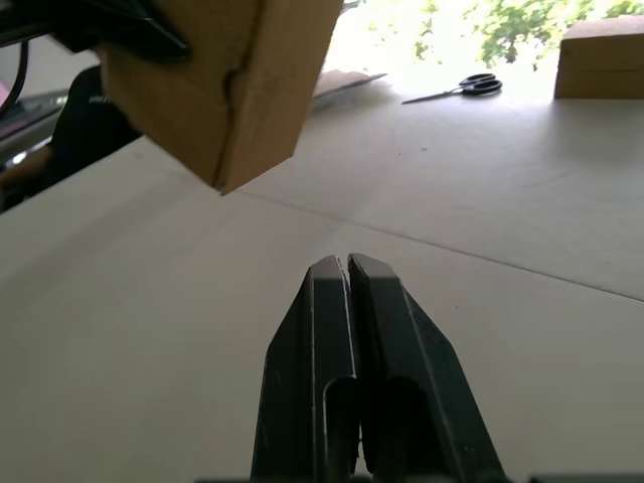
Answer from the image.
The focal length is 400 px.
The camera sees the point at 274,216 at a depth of 40.8cm.
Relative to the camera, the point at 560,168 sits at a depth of 36.1cm.
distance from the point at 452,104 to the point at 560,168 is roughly 22.3cm
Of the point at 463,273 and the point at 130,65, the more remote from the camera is the point at 463,273.
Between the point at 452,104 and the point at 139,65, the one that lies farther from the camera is the point at 452,104.
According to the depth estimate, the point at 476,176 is 38.7cm from the camera.
